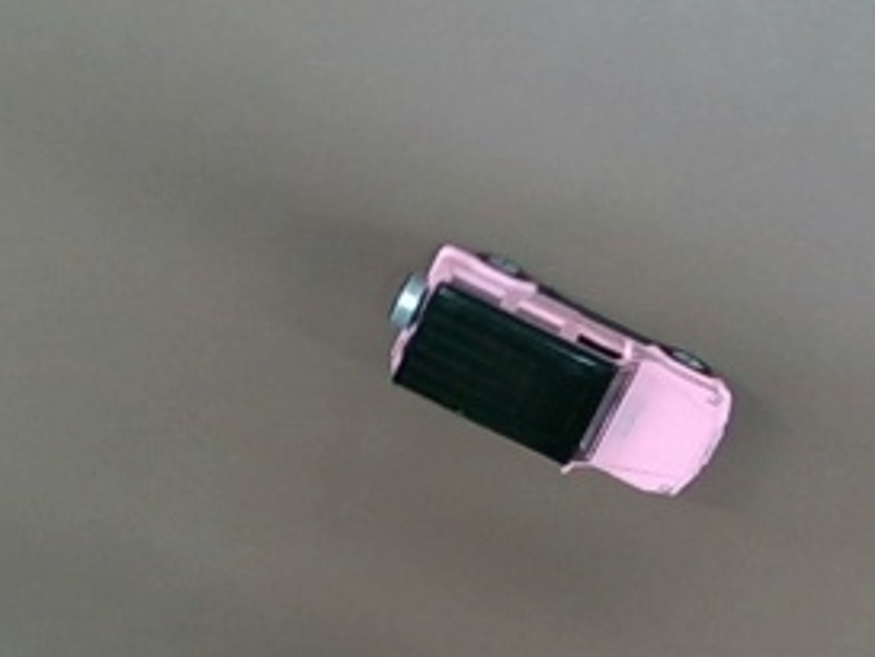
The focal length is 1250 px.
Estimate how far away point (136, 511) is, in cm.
51.2
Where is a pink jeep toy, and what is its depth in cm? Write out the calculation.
Location: (498, 344)
Edge pixels: (399, 295), (710, 453)
Apparent size = √((710 − 399)² + (453 − 295)²) = 349 px
Actual size ≈ 13.0 cm
Depth = focal length × actual size / apparent size = 1250 × 13.0 / 349 = 46.6 cm
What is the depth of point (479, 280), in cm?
45.7
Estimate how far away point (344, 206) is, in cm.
48.0
